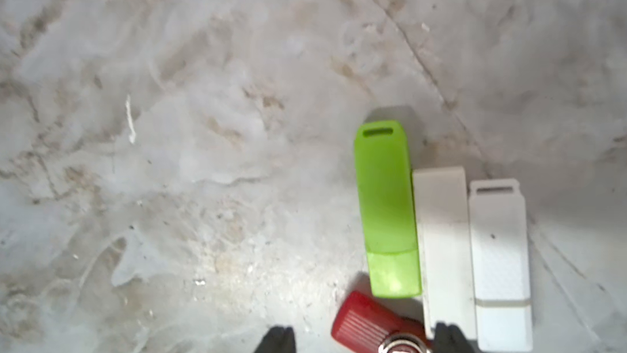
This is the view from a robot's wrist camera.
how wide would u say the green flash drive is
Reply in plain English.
Something like 0.7 inches.
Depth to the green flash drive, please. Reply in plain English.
Somewhere near 5.2 inches.
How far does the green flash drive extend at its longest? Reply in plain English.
Probably 2.3 inches.
